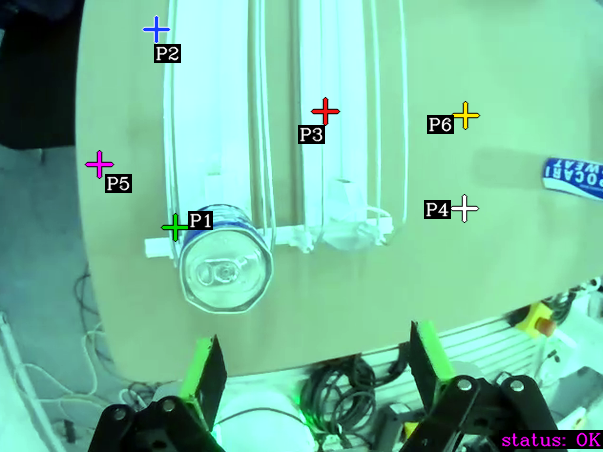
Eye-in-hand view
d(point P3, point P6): 17.7 centimetres
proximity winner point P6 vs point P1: point P1
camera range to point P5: 27.3 centimetres
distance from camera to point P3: 31.4 centimetres
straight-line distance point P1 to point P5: 9.3 centimetres
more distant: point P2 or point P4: point P4
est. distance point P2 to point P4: 38.6 centimetres
